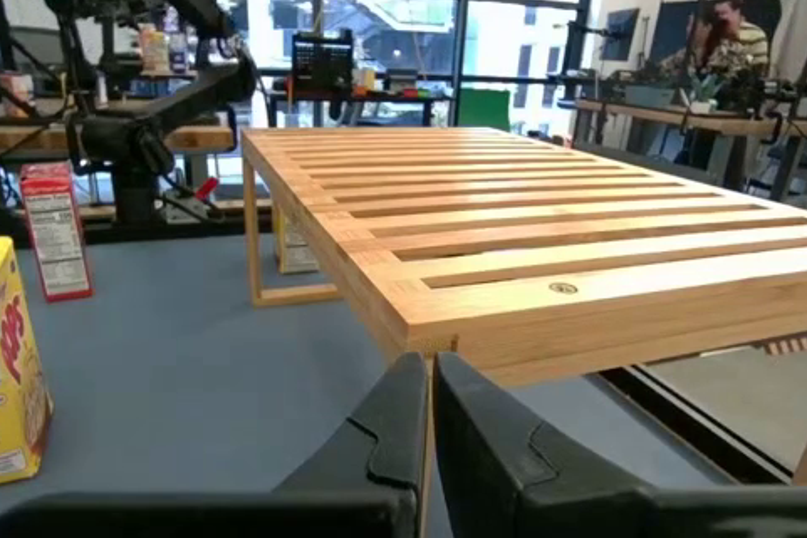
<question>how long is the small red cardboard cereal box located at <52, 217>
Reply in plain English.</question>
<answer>My estimate is 13.5 cm.</answer>
